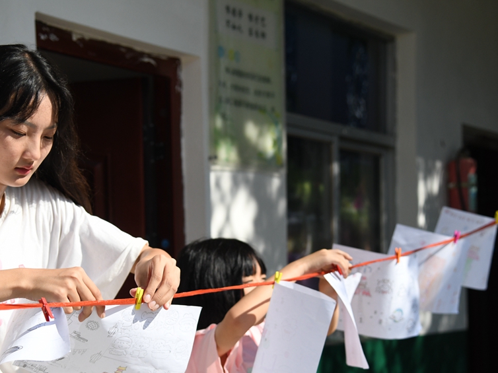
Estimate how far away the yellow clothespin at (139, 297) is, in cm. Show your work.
Opposite edges: (140, 287), (136, 310)
Actual span ≈ 5.1 cm
Span in the image = sqrt((140 - 136)^2 + (310 - 287)^2) = 23 px
Focal length ≈ 710 px
Depth = focal length * actual span / span in the image = 710 * 5.1 / 23 = 157.4 cm
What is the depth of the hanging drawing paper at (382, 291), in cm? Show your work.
Opposite edges: (375, 252), (375, 337)
Actual span ≈ 29.2 cm
Span in the image = 337 - 252 = 85 px
Depth = focal length * actual span / span in the image = 710 * 29.2 / 85 = 243.9 cm
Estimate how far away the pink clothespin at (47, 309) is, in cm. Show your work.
Opposite edges: (42, 297), (51, 321)
Actual span ≈ 4.9 cm
Span in the image = sqrt((51 - 42)^2 + (321 - 297)^2) = 26 px
Depth = focal length * actual span / span in the image = 710 * 4.9 / 26 = 133.8 cm
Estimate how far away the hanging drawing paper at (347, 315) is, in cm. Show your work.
Opposite edges: (342, 275), (349, 365)
Actual span ≈ 26.0 cm
Span in the image = sqrt((349 - 342)^2 + (365 - 275)^2) = 90 px
Depth = focal length * actual span / span in the image = 710 * 26.0 / 90 = 205.1 cm
